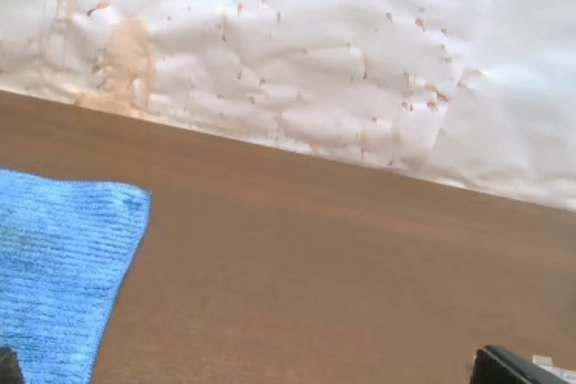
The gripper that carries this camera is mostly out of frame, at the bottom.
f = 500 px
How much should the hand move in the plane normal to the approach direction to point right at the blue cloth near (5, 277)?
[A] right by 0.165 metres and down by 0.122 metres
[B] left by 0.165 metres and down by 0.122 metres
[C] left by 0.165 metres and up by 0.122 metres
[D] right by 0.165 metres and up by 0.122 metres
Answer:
[B] left by 0.165 metres and down by 0.122 metres
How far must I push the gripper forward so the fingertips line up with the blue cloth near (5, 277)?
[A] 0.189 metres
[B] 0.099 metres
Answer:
[A] 0.189 metres
